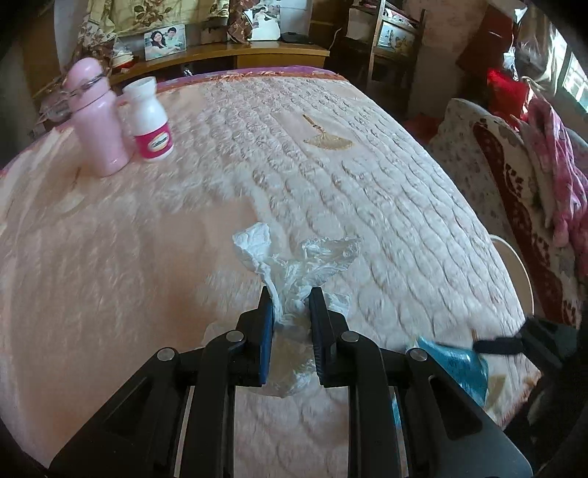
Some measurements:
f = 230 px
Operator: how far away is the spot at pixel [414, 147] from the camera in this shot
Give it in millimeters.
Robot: That's 327 mm.
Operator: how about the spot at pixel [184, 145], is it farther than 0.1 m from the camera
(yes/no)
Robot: yes
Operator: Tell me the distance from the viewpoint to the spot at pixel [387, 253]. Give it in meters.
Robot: Looks like 0.202 m.
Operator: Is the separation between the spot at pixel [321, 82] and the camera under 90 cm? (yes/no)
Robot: yes
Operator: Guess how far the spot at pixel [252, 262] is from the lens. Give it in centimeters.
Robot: Maybe 11.9 cm.
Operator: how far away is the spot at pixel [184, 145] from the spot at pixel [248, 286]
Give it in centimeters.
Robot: I get 21.9 cm.
